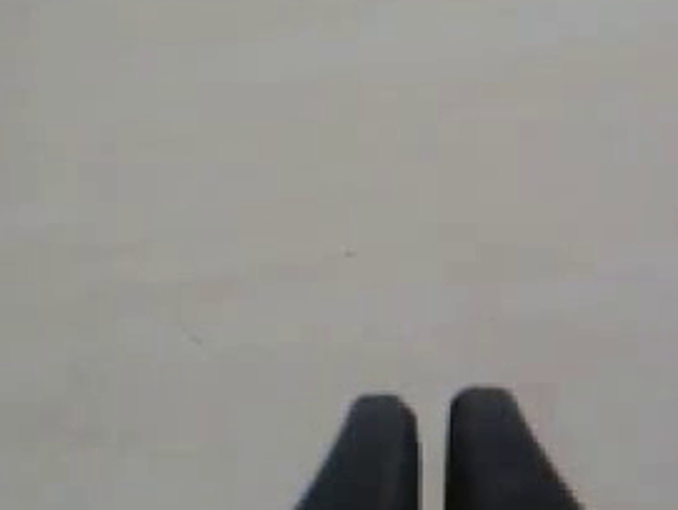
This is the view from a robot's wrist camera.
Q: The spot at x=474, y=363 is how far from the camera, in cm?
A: I'd estimate 36.0 cm.
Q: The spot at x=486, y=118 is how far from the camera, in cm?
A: 44.9 cm.
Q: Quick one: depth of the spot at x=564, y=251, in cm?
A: Estimated at 38.8 cm.
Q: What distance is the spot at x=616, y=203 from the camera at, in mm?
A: Its depth is about 398 mm.
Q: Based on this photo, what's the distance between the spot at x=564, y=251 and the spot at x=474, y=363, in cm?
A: The distance is about 5.3 cm.
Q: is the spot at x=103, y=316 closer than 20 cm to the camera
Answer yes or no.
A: no
